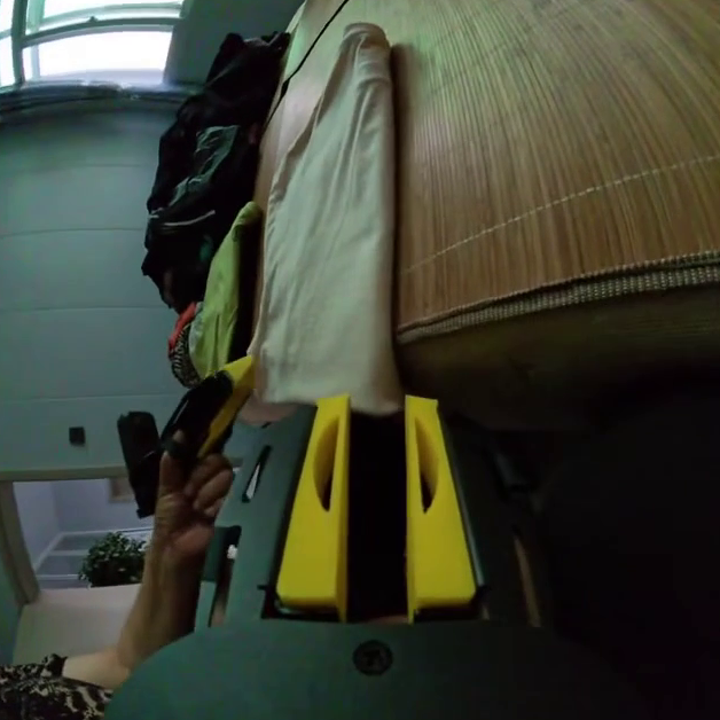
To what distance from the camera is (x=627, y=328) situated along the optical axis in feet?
0.310

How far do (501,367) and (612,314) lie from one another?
0.070m

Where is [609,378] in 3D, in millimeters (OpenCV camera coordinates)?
(107, 4, 113)

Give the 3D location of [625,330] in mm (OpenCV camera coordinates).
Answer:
(99, -15, 96)

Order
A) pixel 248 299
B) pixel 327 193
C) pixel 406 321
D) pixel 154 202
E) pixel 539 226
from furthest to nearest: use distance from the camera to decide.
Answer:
pixel 154 202 → pixel 248 299 → pixel 327 193 → pixel 406 321 → pixel 539 226

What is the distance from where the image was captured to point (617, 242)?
0.090 m

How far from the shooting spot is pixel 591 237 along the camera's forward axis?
0.099 metres

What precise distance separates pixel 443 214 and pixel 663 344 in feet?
0.428

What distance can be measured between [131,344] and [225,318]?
161.9 cm

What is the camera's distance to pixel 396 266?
21.2 cm

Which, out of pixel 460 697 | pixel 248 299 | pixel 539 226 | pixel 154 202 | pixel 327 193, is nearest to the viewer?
pixel 460 697

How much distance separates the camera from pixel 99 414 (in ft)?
5.225

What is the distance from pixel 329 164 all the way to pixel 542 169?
25.8 centimetres

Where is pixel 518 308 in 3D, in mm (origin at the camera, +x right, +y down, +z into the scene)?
(69, -24, 131)

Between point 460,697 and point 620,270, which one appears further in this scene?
point 620,270

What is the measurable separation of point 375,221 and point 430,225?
0.053 m

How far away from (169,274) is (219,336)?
2.041 ft

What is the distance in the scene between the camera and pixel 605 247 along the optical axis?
0.094m

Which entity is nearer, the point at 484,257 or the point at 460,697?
the point at 460,697

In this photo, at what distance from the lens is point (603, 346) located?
10.7 cm

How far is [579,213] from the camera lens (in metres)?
0.103

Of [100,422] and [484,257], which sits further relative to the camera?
[100,422]

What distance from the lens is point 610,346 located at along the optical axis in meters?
0.105
